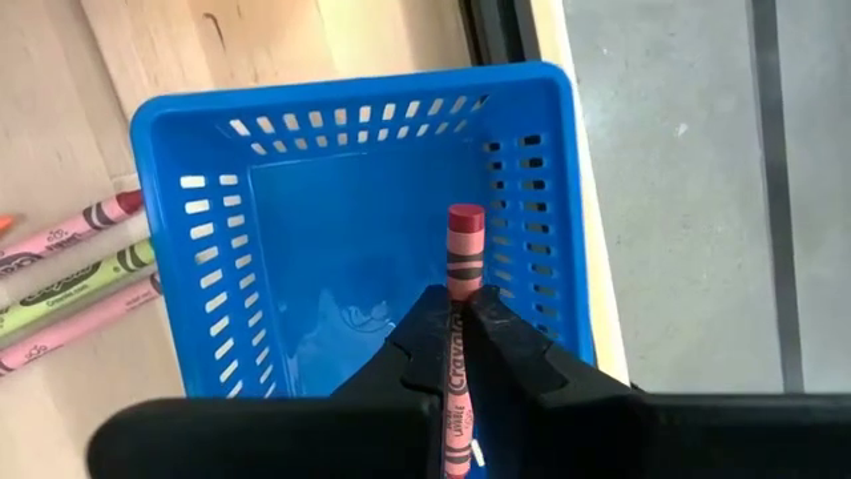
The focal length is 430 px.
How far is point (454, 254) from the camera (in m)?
0.10
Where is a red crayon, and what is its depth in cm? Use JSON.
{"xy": [466, 232], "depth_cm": 9.8}
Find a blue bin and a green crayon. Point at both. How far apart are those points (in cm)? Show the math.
Blue bin: at (306, 177), depth ≈ 16.0 cm
Green crayon: at (113, 268), depth ≈ 15.0 cm
Gap in the image plane ≈ 7.3 cm
Depth gap = 16.0 - 15.0 = 1.0 cm
Total distance = sqrt(gap in the image plane^2 + depth gap^2) = sqrt(7.3^2 + 1.0^2) = 7.4 cm
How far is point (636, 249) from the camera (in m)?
1.12
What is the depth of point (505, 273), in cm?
16.6
